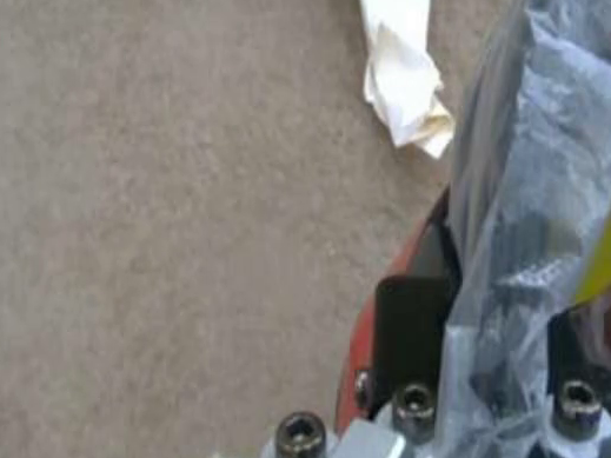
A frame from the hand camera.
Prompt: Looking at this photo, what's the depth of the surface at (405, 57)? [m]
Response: 0.475 metres

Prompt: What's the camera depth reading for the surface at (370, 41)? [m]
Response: 0.486 metres

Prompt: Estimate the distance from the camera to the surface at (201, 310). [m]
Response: 0.429 metres

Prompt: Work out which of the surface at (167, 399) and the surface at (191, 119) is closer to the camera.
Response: the surface at (167, 399)

